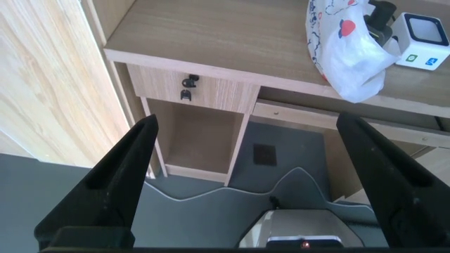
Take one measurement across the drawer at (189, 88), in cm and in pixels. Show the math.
Real size ≈ 28.6 cm
Edge pixels: (131, 79), (255, 100)
Size in the image = √((255 − 131)² + (100 − 79)²) = 126 px
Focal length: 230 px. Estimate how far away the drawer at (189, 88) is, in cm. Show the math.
Distance = focal length × real size / size in the image = 230 × 28.6 / 126 = 52.2 cm
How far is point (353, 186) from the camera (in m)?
0.905
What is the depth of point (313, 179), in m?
1.087
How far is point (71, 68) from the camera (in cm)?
50.0
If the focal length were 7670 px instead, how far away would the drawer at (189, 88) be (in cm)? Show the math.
Distance = focal length × real size / size in the image = 7670 × 28.6 / 126 = 1741.0 cm
